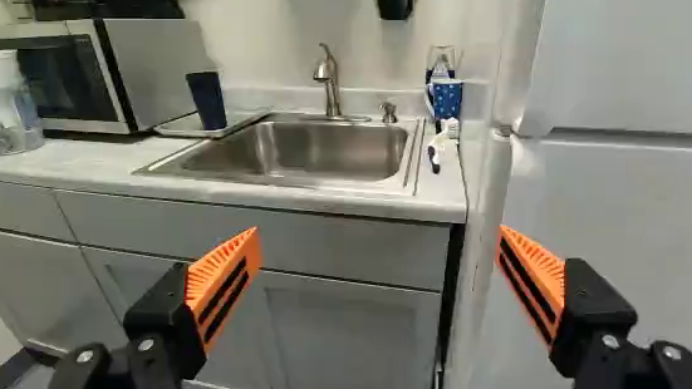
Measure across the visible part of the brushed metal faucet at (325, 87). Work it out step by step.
Real span ≈ 23.7 cm
Endpoints: (322, 43), (328, 115)
Span in pixels = √((328 − 322)² + (115 − 43)²) = 72 px
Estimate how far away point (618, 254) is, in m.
0.345
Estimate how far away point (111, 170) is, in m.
0.673
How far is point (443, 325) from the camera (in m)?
0.688
